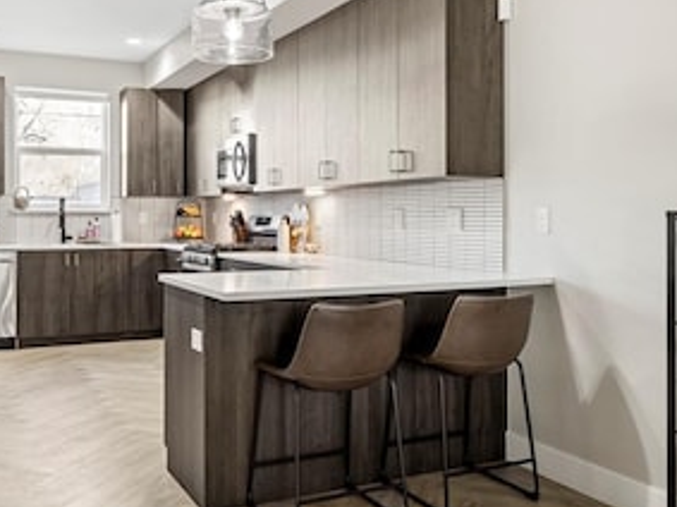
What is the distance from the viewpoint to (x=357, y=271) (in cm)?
444

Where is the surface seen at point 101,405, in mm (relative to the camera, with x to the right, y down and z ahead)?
(-1489, 958, 5188)

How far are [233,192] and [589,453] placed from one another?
171 inches

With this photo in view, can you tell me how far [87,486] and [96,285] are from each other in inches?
169

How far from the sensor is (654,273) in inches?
131

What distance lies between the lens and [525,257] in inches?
160

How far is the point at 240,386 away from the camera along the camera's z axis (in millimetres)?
3400

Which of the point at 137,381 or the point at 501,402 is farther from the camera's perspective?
the point at 137,381

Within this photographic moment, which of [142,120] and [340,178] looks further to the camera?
[142,120]

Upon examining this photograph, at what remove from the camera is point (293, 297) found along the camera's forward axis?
3330 millimetres

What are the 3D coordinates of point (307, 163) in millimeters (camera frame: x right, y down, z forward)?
(-211, -598, 5637)

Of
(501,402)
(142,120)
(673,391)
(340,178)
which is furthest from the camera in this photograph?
(142,120)

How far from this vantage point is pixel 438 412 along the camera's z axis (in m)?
3.92

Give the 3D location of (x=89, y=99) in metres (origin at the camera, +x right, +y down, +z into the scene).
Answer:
(-2.50, -1.54, 8.43)

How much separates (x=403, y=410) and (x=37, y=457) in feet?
6.00

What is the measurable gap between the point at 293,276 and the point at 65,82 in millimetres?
5218

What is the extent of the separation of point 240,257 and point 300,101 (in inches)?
51.2

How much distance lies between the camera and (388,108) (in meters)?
4.57

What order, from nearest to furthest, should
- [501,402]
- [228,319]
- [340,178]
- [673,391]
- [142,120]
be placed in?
[673,391] < [228,319] < [501,402] < [340,178] < [142,120]

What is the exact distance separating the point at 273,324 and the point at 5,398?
2786mm

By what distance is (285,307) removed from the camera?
349 cm

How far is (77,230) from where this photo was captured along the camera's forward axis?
8.39 meters

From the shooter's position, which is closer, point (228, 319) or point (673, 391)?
point (673, 391)
